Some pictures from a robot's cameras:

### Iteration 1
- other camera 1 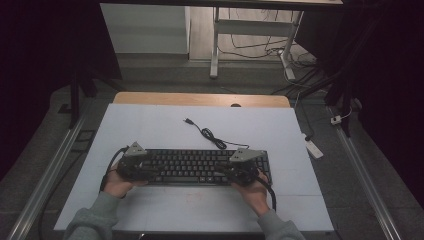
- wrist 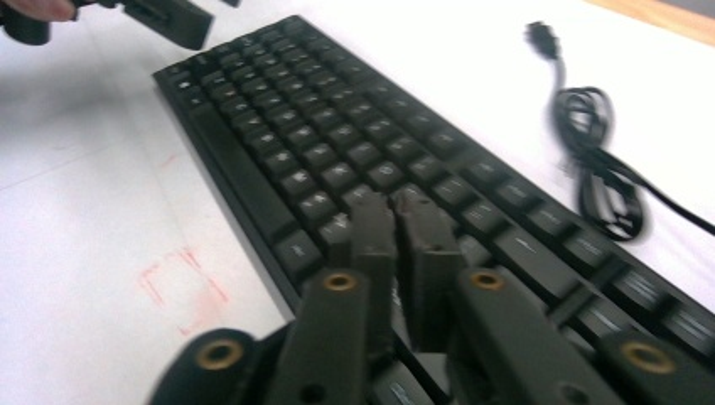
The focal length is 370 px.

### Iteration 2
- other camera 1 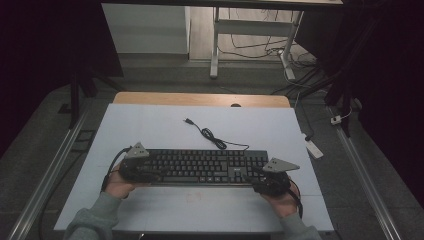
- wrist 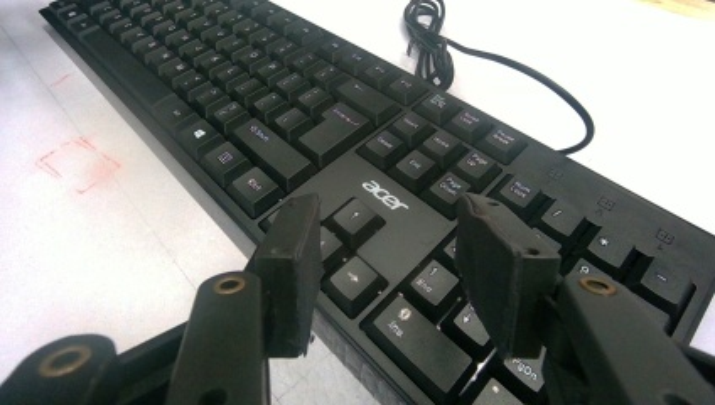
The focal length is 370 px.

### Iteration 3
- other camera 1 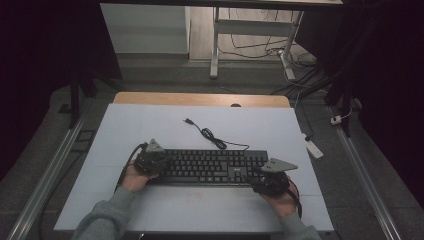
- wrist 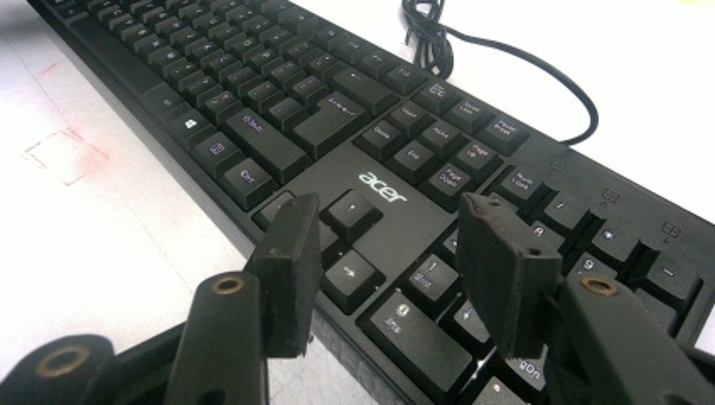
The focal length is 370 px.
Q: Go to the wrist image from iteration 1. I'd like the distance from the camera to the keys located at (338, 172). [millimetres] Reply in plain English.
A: Approximately 187 mm.
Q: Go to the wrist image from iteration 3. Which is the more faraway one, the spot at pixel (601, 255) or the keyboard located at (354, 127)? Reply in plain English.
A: The keyboard located at (354, 127) is farther.
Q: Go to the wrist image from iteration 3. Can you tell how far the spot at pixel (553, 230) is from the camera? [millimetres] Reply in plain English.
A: It's roughly 138 mm from the lens.
